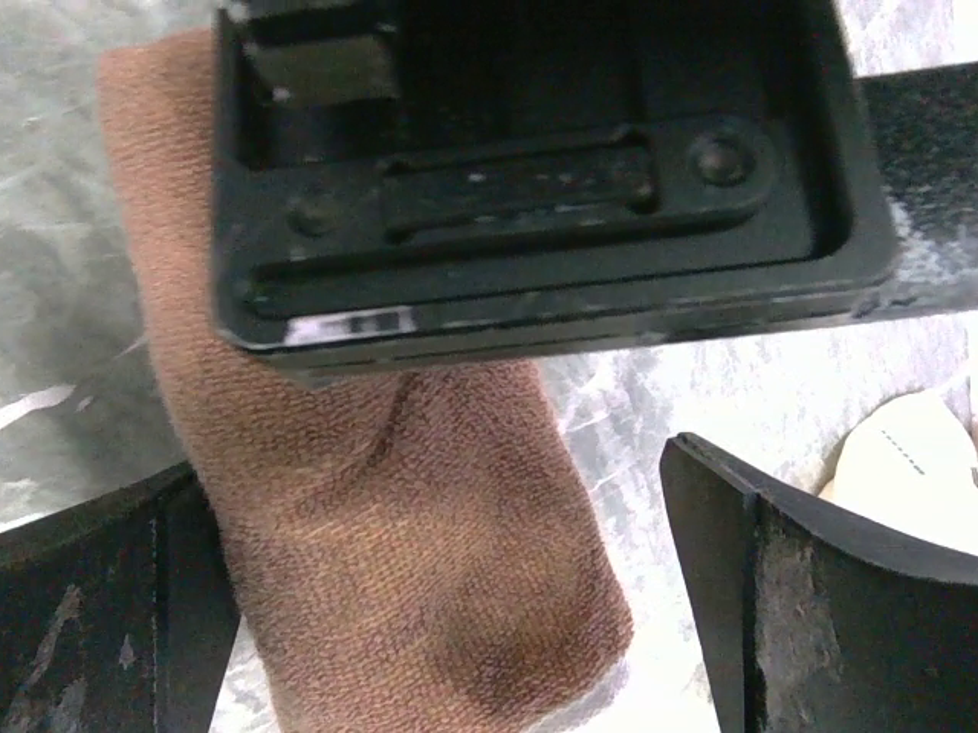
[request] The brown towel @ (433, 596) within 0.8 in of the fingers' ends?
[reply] no
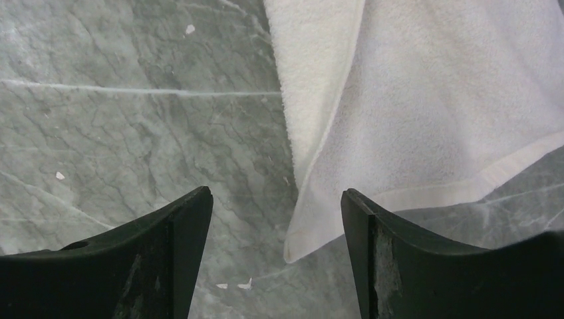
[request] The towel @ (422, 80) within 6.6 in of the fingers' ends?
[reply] yes
